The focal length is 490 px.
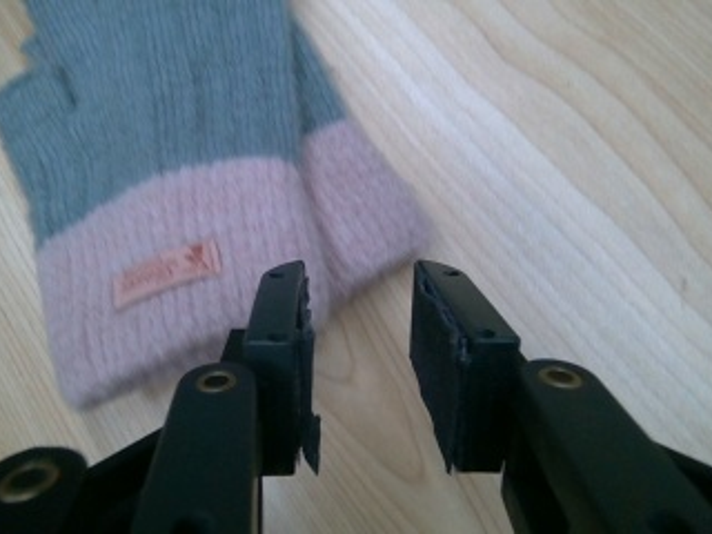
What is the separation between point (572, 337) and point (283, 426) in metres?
0.115

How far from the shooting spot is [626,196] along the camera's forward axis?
6.52 inches

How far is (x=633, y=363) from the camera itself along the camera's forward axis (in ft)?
0.511

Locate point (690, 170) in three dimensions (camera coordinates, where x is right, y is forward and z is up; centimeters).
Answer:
(11.0, 16.7, 3.2)

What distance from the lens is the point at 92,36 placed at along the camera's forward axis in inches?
6.63

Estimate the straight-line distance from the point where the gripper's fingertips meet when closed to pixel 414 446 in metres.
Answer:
0.064

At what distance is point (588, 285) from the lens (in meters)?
0.160

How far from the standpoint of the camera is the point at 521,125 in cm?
17.0

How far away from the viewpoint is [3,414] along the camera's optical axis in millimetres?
150

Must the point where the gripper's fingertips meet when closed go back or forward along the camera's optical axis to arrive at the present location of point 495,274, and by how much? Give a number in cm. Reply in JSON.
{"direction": "forward", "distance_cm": 4.8}

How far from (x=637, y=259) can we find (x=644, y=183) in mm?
26

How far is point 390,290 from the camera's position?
15.9 cm

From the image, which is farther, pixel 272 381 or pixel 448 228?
pixel 448 228

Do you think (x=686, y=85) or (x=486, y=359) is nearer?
(x=486, y=359)

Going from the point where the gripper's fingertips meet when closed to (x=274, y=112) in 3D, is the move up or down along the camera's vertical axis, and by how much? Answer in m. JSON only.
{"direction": "up", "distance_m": 0.058}

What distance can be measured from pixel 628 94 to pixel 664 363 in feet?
0.298

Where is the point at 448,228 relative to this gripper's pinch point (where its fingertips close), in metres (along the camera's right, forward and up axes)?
(0.030, 0.051, 0.019)

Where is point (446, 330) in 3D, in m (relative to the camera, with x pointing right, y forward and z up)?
(0.015, 0.081, -0.010)

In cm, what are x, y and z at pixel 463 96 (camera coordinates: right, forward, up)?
(3.7, 17.2, 6.0)

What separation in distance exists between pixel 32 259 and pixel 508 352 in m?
0.162

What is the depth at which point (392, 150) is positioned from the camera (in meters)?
0.169

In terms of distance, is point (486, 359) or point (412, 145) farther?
point (412, 145)

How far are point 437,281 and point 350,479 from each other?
0.085 metres

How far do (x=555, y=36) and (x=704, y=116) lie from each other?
0.184ft

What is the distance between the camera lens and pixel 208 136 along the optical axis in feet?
0.517
